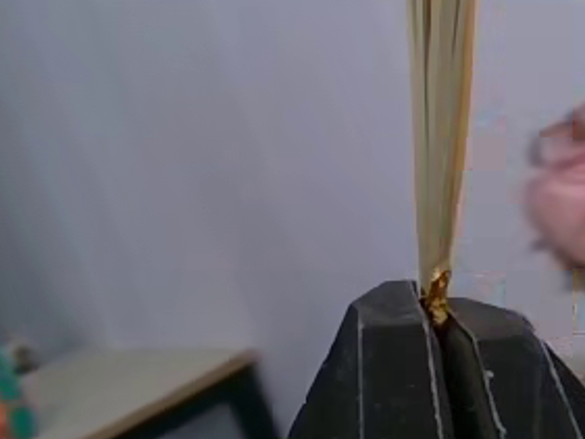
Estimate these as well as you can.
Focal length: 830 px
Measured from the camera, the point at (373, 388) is 7.1 cm away.
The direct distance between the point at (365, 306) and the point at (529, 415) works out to 2.3 cm.
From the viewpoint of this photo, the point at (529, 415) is 6.7 cm away.
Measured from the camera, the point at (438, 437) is 6.5 cm away.
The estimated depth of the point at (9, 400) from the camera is 125.5 cm.
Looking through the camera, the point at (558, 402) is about 6.9 cm away.
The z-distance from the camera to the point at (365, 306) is 8.5 cm.
